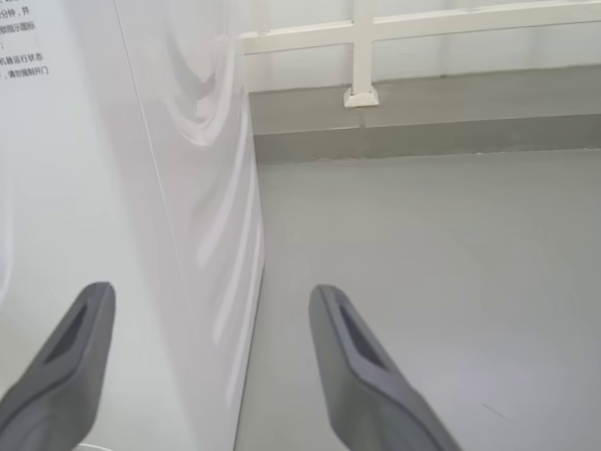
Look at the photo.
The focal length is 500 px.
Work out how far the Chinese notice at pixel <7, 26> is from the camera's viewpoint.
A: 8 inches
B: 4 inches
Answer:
A
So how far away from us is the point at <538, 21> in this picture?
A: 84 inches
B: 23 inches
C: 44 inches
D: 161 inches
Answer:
C
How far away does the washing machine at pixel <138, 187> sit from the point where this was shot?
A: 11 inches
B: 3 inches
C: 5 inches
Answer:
A
